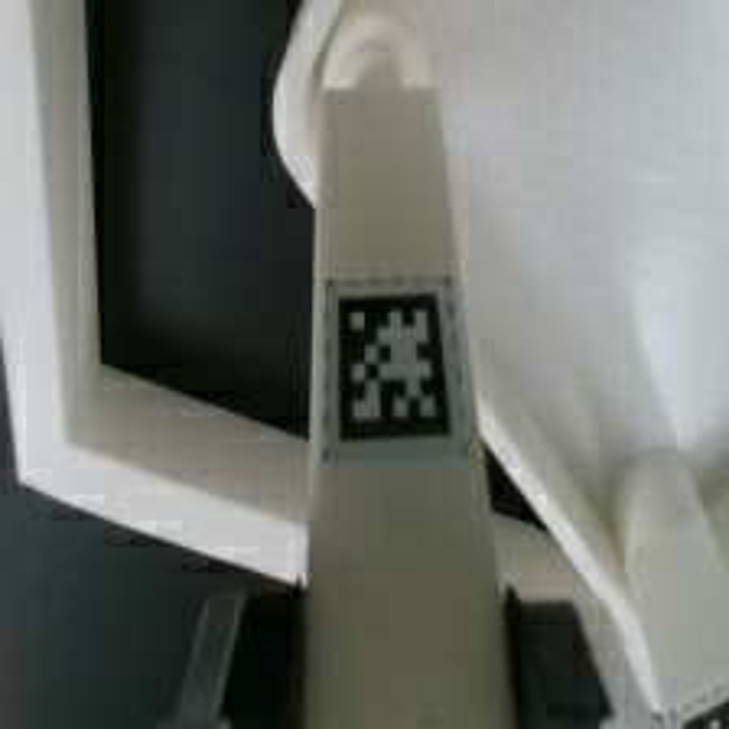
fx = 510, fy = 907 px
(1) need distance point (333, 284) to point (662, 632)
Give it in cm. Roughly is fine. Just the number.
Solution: 18
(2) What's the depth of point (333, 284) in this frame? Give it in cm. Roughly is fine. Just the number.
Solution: 9
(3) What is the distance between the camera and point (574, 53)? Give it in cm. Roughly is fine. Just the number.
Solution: 18
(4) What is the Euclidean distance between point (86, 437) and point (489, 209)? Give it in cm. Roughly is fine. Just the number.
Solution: 17
